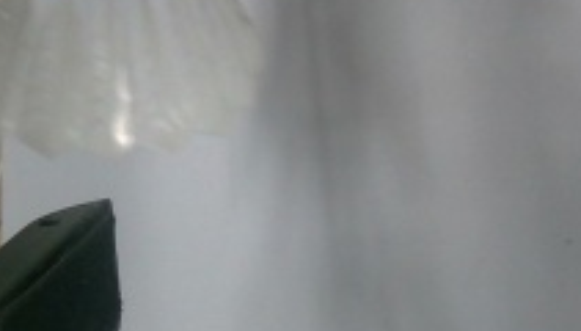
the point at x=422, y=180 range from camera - 0.197 metres
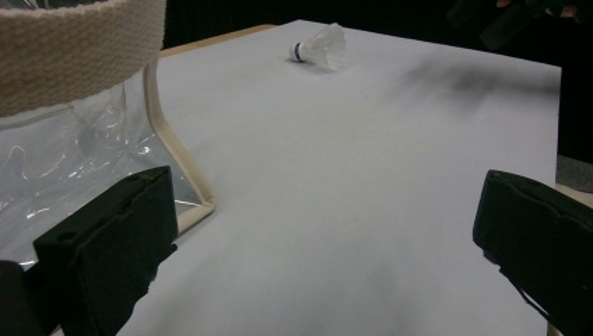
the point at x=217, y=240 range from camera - 0.187 metres
